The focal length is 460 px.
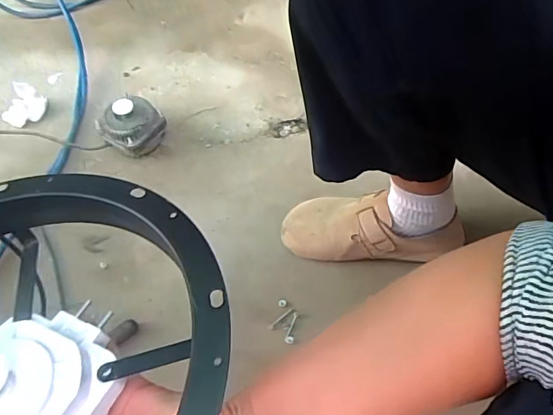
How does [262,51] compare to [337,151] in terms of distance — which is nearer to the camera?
[337,151]

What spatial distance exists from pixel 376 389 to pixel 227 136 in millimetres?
573

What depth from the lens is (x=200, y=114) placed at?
0.790 meters

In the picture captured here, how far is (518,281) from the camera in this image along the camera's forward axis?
25.3cm

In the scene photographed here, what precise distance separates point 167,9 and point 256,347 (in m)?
0.690

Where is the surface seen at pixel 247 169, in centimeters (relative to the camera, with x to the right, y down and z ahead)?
(-4.4, -5.9, 71.5)

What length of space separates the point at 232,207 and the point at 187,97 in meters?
0.245

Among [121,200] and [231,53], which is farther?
[231,53]

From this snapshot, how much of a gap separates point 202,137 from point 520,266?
1.933ft

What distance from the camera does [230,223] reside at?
26.62 inches

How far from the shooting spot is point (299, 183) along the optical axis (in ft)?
2.306

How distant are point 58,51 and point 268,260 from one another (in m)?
0.564

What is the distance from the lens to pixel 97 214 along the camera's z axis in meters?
0.293

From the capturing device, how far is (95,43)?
862mm

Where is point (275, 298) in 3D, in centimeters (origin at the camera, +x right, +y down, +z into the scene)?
(-0.1, 12.0, 60.6)

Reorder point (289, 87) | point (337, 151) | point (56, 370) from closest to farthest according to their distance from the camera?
point (56, 370), point (337, 151), point (289, 87)

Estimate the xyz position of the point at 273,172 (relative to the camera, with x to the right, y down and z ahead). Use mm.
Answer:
(-4, -54, 712)

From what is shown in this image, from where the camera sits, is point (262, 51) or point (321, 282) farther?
point (262, 51)

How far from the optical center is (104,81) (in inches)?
32.48

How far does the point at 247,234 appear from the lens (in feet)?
2.186

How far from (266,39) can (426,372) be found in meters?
0.732

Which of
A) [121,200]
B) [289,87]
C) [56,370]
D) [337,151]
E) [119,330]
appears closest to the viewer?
[56,370]

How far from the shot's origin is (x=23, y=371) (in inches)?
9.65
